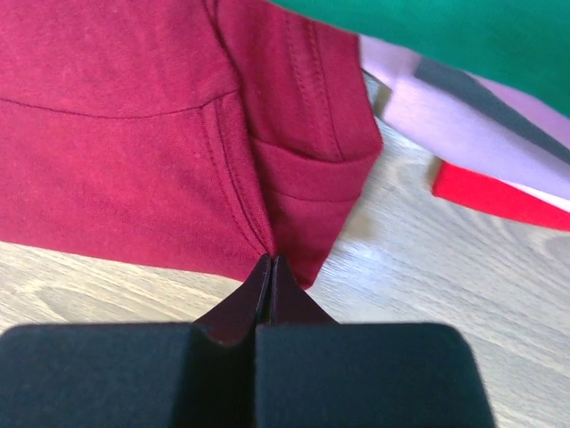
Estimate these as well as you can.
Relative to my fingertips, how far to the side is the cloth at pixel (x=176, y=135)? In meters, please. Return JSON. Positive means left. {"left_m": 0.040}
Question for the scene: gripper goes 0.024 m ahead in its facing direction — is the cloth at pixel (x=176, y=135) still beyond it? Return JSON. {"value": true}
